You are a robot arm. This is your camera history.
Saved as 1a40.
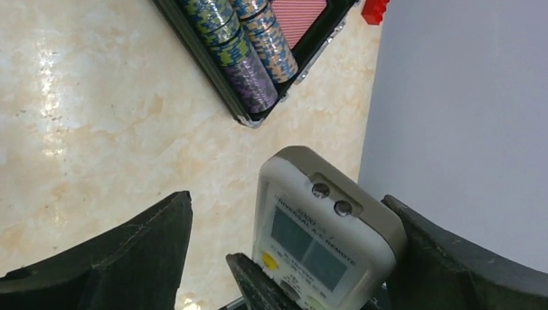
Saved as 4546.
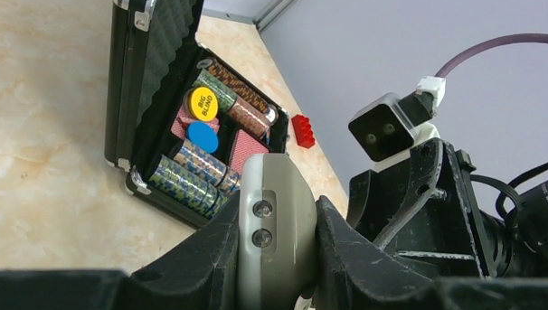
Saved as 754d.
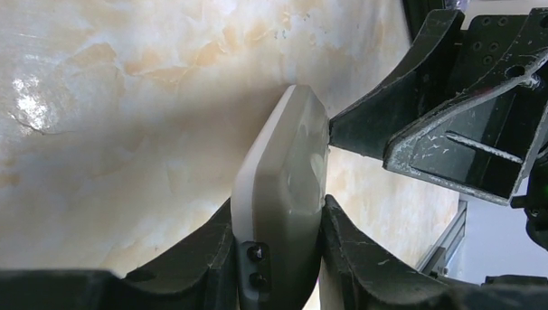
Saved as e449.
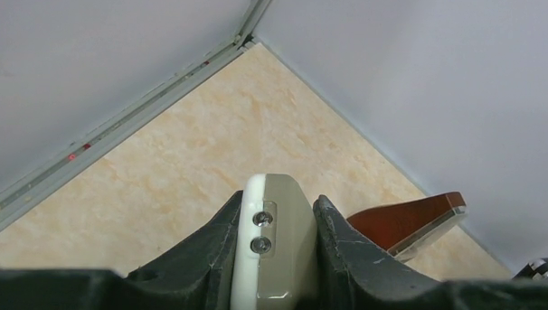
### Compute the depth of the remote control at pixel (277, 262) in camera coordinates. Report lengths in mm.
94

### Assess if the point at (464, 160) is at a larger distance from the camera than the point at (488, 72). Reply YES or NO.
YES

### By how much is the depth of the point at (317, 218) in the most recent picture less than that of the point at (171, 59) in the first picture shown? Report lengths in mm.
259

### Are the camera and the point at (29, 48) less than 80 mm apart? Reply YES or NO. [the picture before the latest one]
NO

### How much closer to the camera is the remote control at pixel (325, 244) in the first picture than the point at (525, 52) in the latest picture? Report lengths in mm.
523

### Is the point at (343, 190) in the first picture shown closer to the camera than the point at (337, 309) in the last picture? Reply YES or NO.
NO

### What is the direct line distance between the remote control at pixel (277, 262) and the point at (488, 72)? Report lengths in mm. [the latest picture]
724

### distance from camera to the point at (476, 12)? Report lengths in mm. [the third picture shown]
246

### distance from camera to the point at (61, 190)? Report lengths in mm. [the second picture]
402

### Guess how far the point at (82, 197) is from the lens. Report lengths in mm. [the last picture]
509

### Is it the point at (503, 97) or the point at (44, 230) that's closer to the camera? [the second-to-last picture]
point at (44, 230)

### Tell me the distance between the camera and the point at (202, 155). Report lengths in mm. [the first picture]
433

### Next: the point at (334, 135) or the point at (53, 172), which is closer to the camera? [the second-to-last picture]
point at (53, 172)

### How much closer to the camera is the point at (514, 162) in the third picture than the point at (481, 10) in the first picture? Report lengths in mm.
415

